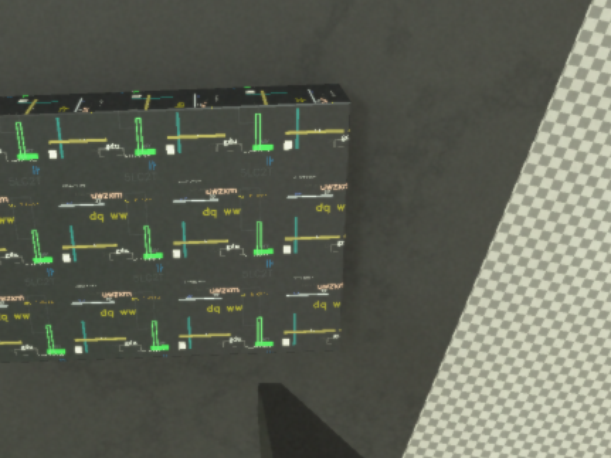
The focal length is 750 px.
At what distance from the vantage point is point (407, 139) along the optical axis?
422 millimetres

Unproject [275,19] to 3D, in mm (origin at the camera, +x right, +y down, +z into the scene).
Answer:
(-15, -107, 383)

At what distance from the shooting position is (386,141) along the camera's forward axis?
42.0 centimetres

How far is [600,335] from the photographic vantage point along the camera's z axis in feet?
5.06

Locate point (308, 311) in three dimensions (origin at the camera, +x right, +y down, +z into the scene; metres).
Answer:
(0.001, 0.045, 0.420)

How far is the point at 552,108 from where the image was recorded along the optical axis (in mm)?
1320

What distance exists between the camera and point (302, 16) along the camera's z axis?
1.259ft

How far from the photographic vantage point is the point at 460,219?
448 mm

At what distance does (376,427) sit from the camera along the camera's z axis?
20.04 inches

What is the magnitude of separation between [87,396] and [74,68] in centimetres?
21.3

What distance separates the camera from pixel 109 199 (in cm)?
37.5

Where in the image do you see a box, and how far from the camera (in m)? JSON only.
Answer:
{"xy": [155, 220], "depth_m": 0.384}
